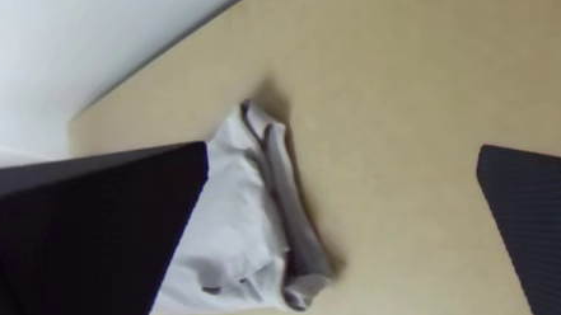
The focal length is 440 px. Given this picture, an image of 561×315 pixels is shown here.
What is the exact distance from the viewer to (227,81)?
0.50m

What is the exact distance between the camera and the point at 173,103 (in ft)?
1.89

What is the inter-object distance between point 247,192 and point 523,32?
0.29 m

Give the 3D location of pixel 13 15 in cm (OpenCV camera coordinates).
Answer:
(-34.4, -15.1, 45.8)

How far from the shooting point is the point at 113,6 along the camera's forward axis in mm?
493

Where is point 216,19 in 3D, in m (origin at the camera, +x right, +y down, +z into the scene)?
(-0.080, -0.165, 0.512)

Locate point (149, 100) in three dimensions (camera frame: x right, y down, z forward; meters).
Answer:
(-0.194, -0.076, 0.624)

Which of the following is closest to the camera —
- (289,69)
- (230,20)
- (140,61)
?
(289,69)

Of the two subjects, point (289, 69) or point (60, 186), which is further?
point (289, 69)

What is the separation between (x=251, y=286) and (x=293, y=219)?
0.319ft

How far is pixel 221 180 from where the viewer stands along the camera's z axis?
18.96 inches

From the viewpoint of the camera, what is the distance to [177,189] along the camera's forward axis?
98mm

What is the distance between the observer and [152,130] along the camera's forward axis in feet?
2.03

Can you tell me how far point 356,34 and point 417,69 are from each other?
70 millimetres

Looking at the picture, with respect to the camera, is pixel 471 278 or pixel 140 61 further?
pixel 140 61

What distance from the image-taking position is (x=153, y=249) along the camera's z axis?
8.9 cm

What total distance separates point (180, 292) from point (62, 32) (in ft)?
1.26

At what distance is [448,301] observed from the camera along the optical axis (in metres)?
0.33

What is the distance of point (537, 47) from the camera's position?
0.27 m

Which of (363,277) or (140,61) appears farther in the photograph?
(140,61)

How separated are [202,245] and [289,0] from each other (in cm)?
31.6

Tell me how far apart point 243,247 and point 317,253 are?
10.9cm

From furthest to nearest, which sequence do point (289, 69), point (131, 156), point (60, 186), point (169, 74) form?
1. point (169, 74)
2. point (289, 69)
3. point (131, 156)
4. point (60, 186)
